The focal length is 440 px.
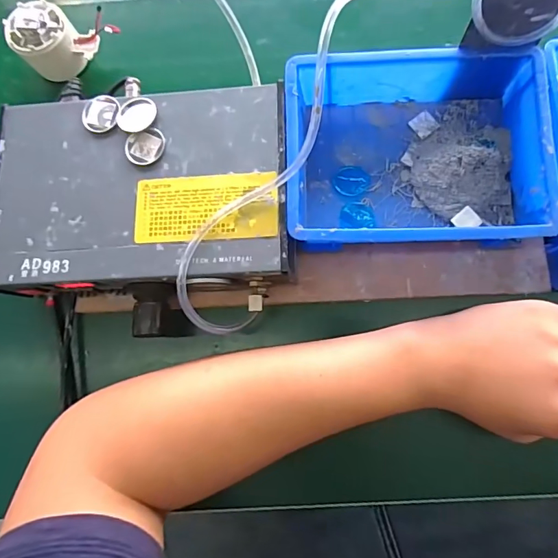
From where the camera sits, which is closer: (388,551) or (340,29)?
(340,29)

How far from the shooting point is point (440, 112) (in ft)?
1.22

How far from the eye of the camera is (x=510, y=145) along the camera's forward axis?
0.35 meters

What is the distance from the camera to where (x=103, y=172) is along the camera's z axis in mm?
348

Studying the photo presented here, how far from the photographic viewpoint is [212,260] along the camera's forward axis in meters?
0.32

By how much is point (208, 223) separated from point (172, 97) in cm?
11.2

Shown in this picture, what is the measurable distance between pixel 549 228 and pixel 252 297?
218 mm

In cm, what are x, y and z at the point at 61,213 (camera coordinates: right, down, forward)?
(-16.7, -5.4, 35.1)

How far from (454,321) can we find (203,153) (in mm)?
225

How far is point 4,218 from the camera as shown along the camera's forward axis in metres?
0.36

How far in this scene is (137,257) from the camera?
1.091 ft

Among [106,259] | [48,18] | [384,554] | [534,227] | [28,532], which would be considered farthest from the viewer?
[384,554]

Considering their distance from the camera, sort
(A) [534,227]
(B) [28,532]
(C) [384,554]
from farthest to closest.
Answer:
(C) [384,554] > (A) [534,227] > (B) [28,532]

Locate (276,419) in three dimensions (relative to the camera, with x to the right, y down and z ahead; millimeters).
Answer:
(-1, 93, 308)

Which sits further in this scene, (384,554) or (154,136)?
(384,554)

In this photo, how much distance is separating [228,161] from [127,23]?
0.24 meters

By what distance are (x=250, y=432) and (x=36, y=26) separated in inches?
15.49

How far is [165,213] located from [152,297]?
6.5 centimetres

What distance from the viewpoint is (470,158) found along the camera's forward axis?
0.34m

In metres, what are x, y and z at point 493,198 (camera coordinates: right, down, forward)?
(0.180, -0.070, 0.354)

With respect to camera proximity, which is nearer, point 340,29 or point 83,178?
point 83,178

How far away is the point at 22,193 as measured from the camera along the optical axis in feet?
1.17

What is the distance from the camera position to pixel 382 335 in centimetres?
32.2
